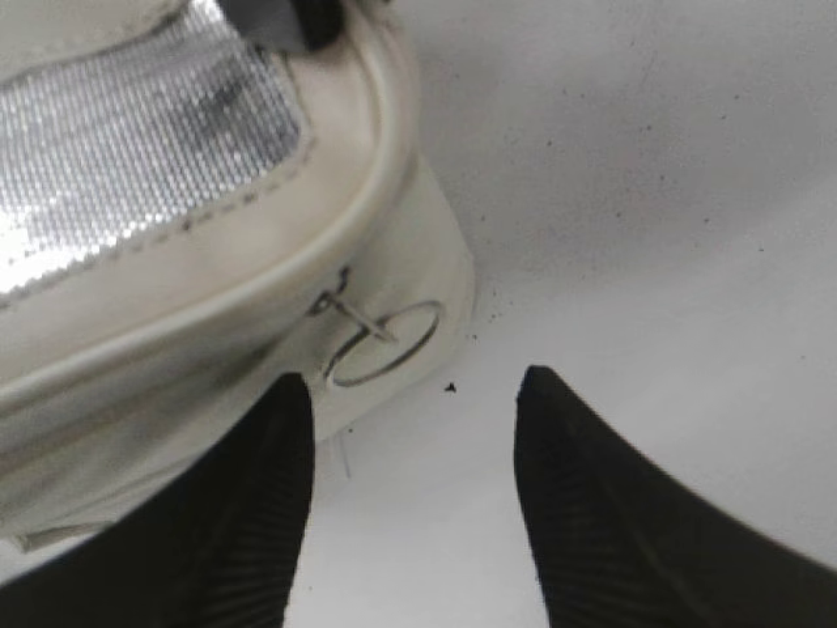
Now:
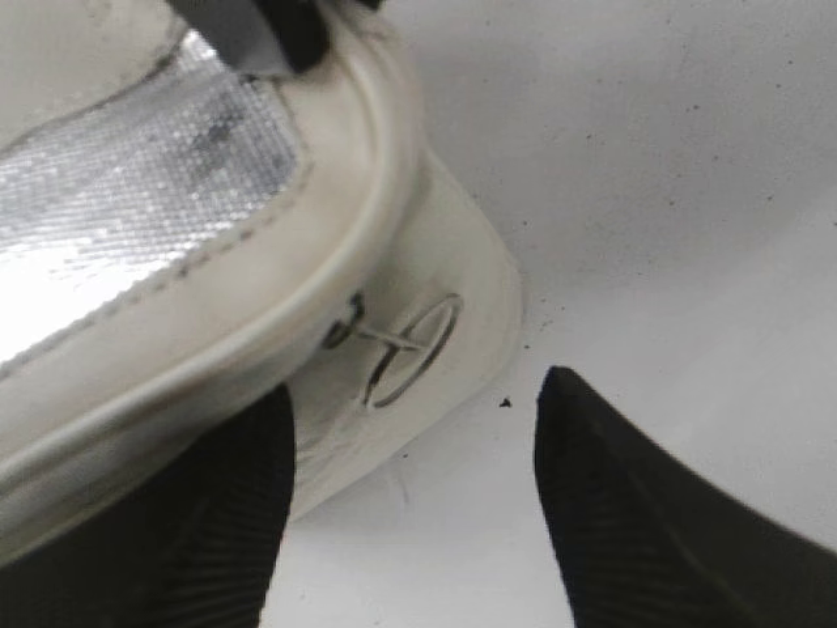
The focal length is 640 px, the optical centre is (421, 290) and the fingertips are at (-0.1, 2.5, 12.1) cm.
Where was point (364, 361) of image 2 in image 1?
[334, 336]
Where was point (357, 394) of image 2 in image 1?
[321, 365]
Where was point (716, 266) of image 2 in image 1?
[653, 276]
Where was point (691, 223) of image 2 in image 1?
[635, 234]
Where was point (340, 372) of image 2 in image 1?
[313, 340]
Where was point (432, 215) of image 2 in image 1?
[412, 203]
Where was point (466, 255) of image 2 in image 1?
[434, 241]
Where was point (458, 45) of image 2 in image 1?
[434, 38]
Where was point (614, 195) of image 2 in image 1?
[567, 202]
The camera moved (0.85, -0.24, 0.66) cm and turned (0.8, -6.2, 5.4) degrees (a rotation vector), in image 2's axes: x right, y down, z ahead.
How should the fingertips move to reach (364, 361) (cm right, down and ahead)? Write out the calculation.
In image 1: (334, 336)
Lens distortion: small
With the camera's turn undone = (334, 336) rotated by (-0.8, 6.2, -5.4) degrees = (409, 349)
Disparity in x = 409 - 364 = 45 px
Pixels from centre = 409 - 421 = -12 px
Depth = (focal length * move right - pixels from centre * move ahead) / disparity = (640 * 0.85 - (-12) * 0.66) / 45 = (544 - (-7.92)) / 45 = 551.92 / 45 = 12.3 cm
Right of the camera = (x - centre x) * depth / focal length = (364 - 421) * 12.3 / 640 = -1.1 cm
Down from the camera = (y - centre y) * depth / focal length = (361 - 290) * 12.3 / 640 = 1.4 cm
From the fingertips = (right, down, depth) - fingertips = (-1.1, 1.4, 12.3) - (-0.1, 2.5, 12.1) = (-1.0, -1.1, 0.2) cm
Would closing now pinch that exact spot? maybe
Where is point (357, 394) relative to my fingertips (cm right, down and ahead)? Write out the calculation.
In image 1: (321, 365)
Lens distortion: small
With the camera's turn undone = (321, 365) rotated by (-0.8, 6.2, -5.4) degrees = (399, 379)
Disparity in x = 399 - 357 = 42 px
Pixels from centre = 399 - 421 = -22 px
Depth = (focal length * move right - pixels from centre * move ahead) / disparity = (640 * 0.85 - (-22) * 0.66) / 42 = (544 - (-14.52)) / 42 = 558.52 / 42 = 13.3 cm
Right of the camera = (x - centre x) * depth / focal length = (357 - 421) * 13.3 / 640 = -1.3 cm
Down from the camera = (y - centre y) * depth / focal length = (394 - 290) * 13.3 / 640 = 2.2 cm
From the fingertips = (right, down, depth) - fingertips = (-1.3, 2.2, 13.3) - (-0.1, 2.5, 12.1) = (-1.2, -0.3, 1.2) cm
Would closing now pinch that exact spot? maybe
